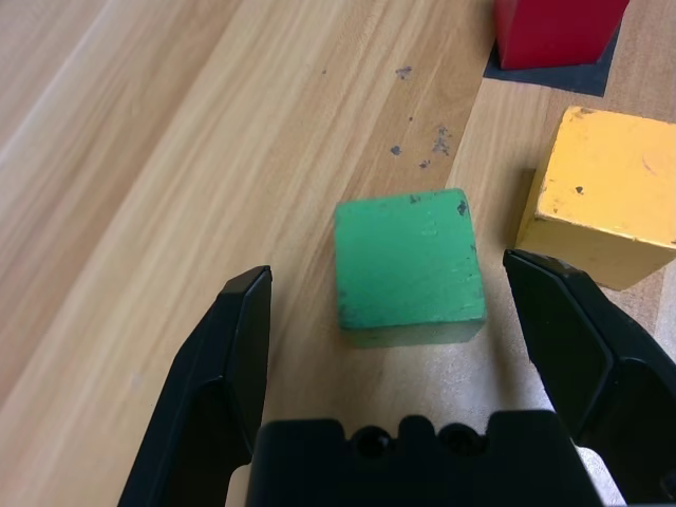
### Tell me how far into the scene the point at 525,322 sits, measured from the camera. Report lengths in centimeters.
11.2

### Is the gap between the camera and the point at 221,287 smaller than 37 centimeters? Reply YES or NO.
YES

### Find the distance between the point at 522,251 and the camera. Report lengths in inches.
4.7

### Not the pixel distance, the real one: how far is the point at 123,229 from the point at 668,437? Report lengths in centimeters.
19.5

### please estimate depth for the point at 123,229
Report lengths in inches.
7.3

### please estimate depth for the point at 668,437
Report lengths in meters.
0.069

